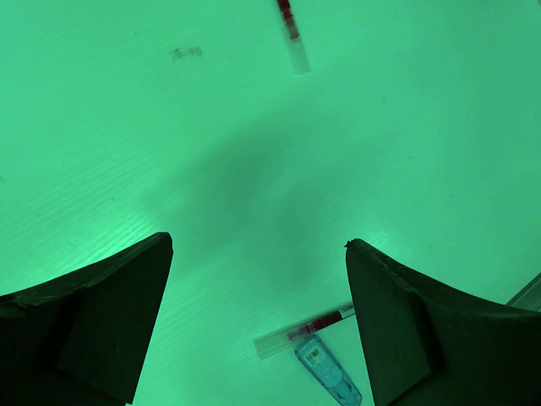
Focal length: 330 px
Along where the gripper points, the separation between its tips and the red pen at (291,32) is 22 centimetres.
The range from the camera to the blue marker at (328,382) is 30 centimetres.
